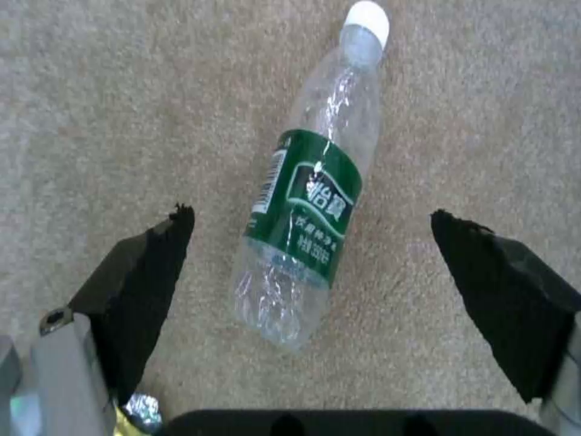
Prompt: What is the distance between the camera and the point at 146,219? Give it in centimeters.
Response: Depth: 20.6 centimeters.

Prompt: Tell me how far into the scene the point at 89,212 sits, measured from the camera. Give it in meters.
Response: It's about 0.203 meters away.

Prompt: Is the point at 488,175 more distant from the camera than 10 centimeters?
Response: yes

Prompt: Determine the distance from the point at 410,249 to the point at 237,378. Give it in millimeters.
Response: Best guess: 147 millimeters.

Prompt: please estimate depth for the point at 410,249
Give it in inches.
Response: Estimated at 8.9 inches.

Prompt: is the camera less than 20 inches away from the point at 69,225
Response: yes

